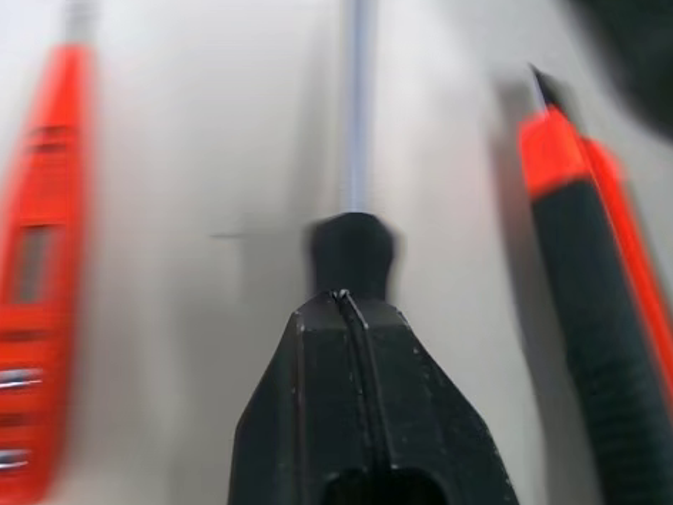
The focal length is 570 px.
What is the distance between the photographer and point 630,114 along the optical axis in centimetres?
13.9

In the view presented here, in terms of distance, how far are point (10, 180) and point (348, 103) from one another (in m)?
0.075

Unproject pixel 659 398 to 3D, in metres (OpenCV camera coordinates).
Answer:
(0.050, 0.023, 0.090)

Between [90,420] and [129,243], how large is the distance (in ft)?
0.116

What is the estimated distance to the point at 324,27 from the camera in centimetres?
14.0

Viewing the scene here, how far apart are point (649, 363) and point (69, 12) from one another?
14.2 cm

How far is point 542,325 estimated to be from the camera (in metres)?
0.115

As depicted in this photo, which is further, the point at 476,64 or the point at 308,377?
the point at 476,64

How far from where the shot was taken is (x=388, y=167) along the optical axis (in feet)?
0.416

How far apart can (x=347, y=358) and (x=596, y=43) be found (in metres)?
0.114

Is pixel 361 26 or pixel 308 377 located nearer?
pixel 308 377

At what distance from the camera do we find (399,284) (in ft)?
0.379

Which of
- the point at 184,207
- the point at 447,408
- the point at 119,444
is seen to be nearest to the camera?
the point at 447,408

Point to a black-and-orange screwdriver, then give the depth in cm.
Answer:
[357, 151], 12.7 cm

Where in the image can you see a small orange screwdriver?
(24, 266)

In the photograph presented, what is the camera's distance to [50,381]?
0.090 meters

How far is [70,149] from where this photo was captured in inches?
4.36

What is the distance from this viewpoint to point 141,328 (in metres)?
0.105

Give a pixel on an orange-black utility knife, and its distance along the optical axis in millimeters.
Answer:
(613, 353), 95 millimeters

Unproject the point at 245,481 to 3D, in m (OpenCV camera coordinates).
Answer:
(-0.010, 0.024, 0.058)
